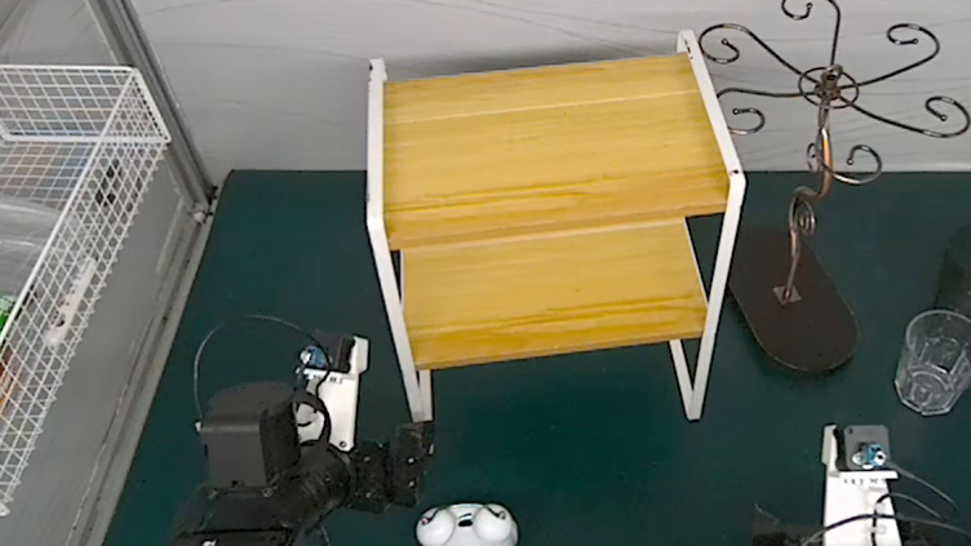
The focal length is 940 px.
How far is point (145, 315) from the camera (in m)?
1.159
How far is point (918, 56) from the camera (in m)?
0.893
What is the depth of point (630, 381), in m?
1.039
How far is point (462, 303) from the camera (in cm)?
91.2
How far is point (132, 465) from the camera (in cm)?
97.9
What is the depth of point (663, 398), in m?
1.030
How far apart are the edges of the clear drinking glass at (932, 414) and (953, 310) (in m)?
0.113
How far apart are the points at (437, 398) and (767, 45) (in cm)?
50.9
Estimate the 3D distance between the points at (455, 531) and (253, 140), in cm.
62.9
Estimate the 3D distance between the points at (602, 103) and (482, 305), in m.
0.229
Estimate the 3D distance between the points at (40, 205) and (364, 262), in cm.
23.7
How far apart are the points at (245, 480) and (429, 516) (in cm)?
22.3
